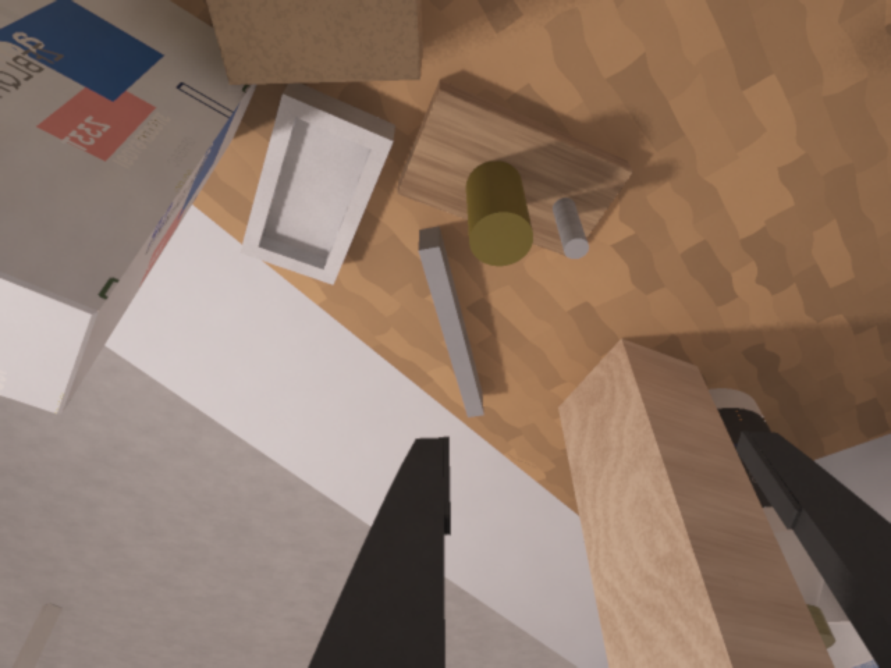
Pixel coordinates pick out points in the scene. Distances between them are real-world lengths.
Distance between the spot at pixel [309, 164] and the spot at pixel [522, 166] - 8.9cm
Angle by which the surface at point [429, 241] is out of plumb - 1°
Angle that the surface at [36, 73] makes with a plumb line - 0°
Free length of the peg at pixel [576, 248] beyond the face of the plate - 3.2cm
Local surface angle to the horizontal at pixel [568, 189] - 1°
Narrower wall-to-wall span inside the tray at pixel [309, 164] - 3.0cm
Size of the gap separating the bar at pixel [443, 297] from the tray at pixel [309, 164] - 2.9cm
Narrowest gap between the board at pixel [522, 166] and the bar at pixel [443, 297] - 1.4cm
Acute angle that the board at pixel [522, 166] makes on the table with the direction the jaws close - 24°
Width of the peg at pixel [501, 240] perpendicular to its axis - 2.4cm
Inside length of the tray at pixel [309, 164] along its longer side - 6.5cm
